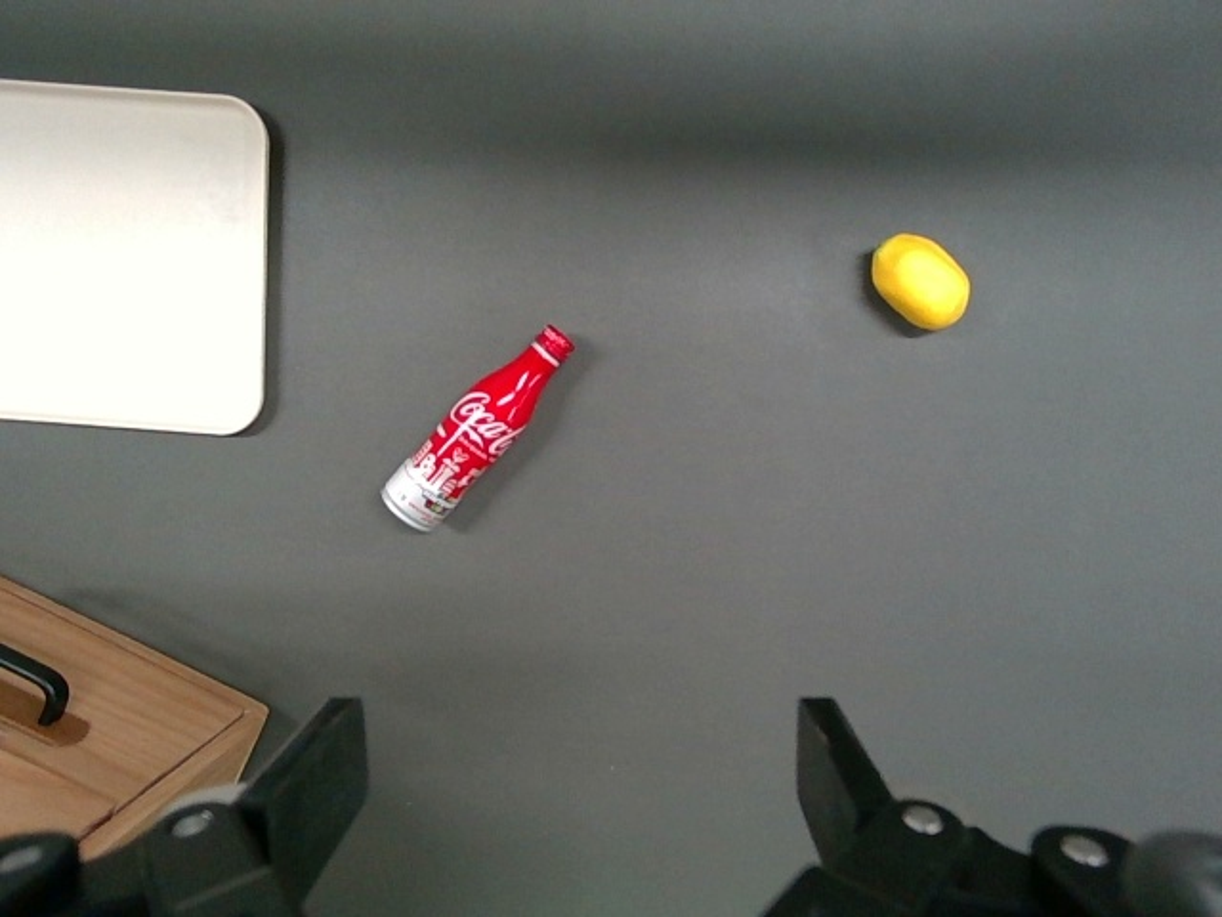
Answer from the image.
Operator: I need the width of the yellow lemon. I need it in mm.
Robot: 54 millimeters.
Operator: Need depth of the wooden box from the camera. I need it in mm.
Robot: 548 millimeters.
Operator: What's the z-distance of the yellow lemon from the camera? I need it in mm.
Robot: 550 millimeters.
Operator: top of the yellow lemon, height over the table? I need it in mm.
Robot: 44 millimeters.
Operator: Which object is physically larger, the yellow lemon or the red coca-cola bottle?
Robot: The red coca-cola bottle.
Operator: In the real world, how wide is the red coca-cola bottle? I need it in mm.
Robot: 50 millimeters.
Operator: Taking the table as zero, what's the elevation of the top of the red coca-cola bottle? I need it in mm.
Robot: 46 millimeters.
